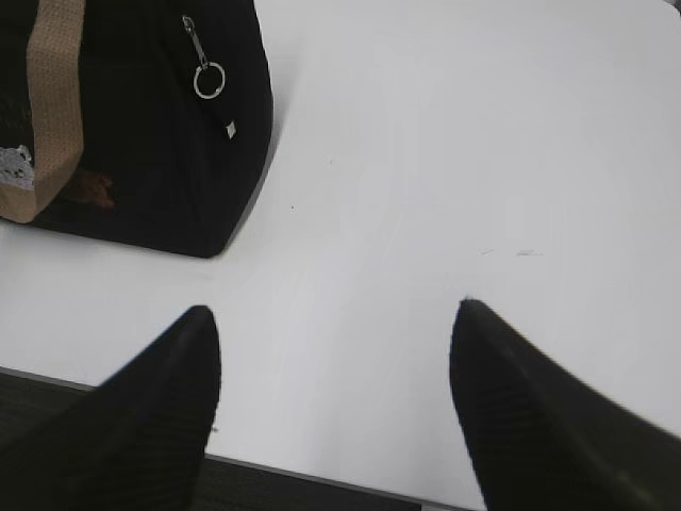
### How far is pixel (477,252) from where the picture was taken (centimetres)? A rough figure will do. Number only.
40

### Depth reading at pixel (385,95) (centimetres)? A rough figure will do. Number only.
50

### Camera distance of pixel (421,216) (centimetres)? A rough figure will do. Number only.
42

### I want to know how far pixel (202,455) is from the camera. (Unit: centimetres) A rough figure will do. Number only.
11

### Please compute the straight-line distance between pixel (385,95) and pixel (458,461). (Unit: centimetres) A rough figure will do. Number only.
33

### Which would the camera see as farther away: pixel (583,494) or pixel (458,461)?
pixel (458,461)

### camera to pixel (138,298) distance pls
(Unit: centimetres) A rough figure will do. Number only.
37

